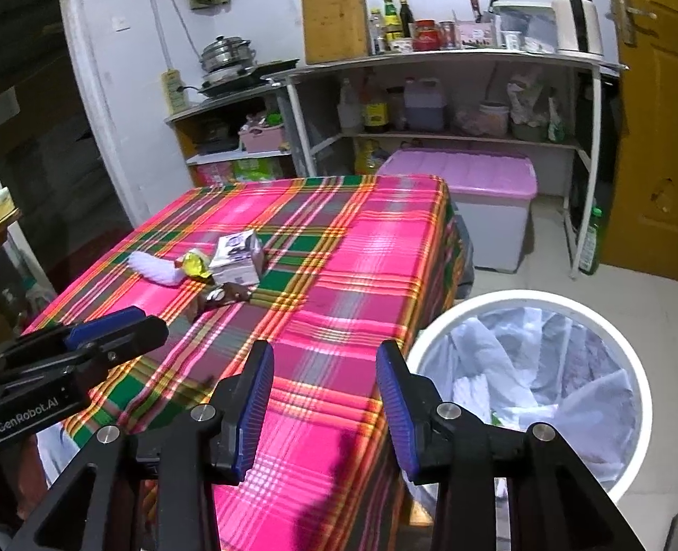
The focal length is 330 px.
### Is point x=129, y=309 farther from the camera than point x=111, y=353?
Yes.

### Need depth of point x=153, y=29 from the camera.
105.4 cm.

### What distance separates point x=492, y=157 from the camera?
104.0 cm.

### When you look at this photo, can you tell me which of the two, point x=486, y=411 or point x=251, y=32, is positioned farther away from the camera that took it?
Point x=251, y=32.

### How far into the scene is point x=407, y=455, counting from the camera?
7.2 cm.

